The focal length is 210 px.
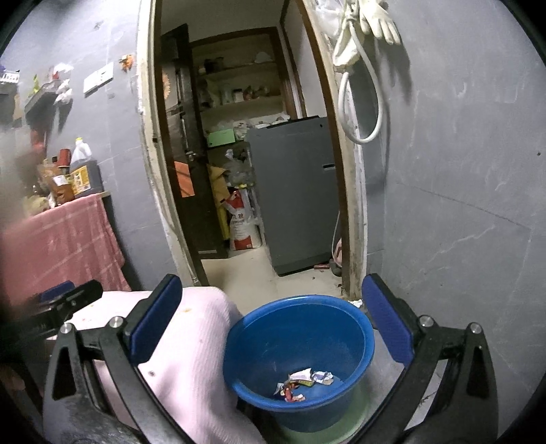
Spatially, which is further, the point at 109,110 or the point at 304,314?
the point at 109,110

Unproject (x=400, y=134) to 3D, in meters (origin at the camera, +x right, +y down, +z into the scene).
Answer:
(0.425, -0.265, 0.543)

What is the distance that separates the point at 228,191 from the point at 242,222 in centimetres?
29.4

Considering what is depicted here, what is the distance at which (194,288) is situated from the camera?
39.0 centimetres

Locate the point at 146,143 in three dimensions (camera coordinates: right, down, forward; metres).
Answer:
(-0.443, -0.263, 0.634)

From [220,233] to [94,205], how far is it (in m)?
1.116

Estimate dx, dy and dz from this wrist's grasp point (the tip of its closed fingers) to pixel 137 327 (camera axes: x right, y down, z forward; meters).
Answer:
(-0.053, 0.007, -0.067)

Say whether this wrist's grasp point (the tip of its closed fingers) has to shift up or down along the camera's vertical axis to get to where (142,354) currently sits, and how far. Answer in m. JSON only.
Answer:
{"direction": "down", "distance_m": 0.018}

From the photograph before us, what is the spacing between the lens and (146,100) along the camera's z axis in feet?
1.937

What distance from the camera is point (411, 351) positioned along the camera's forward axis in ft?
0.167

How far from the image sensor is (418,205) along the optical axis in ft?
1.770

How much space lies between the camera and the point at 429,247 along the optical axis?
1.656 ft

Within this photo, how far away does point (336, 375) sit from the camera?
414mm

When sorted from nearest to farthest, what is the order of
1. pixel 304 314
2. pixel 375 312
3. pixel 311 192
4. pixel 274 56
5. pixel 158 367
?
pixel 375 312, pixel 158 367, pixel 304 314, pixel 311 192, pixel 274 56

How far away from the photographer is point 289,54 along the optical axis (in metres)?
1.481

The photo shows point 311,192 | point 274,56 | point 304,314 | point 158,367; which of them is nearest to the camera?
point 158,367

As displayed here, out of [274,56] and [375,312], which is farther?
[274,56]

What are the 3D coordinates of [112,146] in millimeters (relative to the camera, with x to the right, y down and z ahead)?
(-603, -271, 607)

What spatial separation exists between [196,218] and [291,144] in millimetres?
925

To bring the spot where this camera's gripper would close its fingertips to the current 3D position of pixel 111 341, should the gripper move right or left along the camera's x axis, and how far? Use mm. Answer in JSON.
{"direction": "left", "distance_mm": 58}

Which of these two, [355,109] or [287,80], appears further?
[287,80]

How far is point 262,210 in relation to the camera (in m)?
1.102

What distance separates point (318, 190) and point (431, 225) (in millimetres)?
680

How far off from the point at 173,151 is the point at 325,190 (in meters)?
1.109

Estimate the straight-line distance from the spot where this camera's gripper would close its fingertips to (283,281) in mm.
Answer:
1117

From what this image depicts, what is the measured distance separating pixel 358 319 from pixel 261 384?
11.51 inches

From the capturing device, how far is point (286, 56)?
1.542 m
